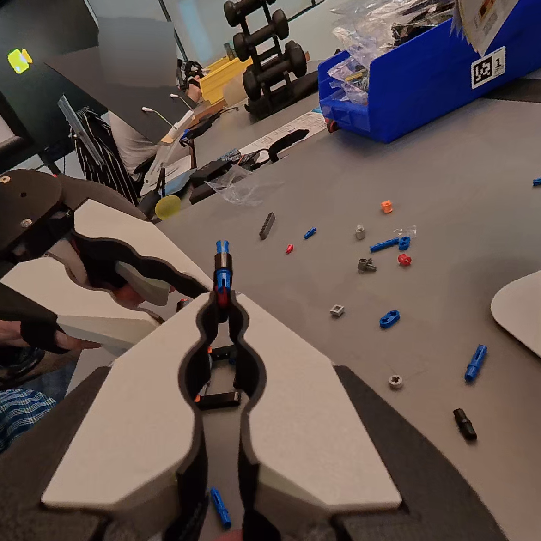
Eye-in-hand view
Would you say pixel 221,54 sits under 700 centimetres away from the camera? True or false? true
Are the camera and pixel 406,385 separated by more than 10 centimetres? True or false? true
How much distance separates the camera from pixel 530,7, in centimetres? 52.2 centimetres
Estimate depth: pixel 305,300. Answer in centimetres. 33.1 centimetres
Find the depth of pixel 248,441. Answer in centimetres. 7.0 centimetres
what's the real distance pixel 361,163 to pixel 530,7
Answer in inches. 9.1 inches
